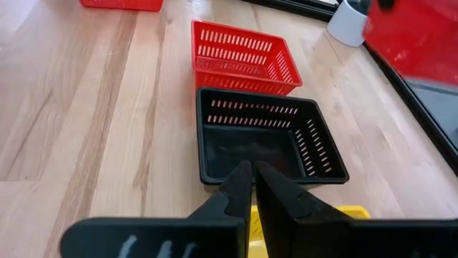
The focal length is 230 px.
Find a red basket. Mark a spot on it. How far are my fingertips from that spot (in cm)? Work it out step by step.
Where the fingertips would meet: pixel (252, 169), depth ≈ 10.9 cm
Red basket: pixel (242, 59), depth ≈ 38.7 cm
Ahead = object depth − fingertip depth = 38.7 − 10.9 = 27.8 cm
Right of the fingertips ≈ 1.0 cm
Down from the fingertips ≈ -13.7 cm
Total distance = √(ahead² + right² + down²) = √(27.8² + 1.0² + (-13.7)²) = 31.0 cm
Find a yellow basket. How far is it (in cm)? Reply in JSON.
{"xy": [355, 211], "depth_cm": 20.8}
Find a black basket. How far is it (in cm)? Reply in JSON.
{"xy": [256, 127], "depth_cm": 30.8}
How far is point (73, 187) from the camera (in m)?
0.214
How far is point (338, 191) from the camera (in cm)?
29.6
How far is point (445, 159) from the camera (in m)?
0.399
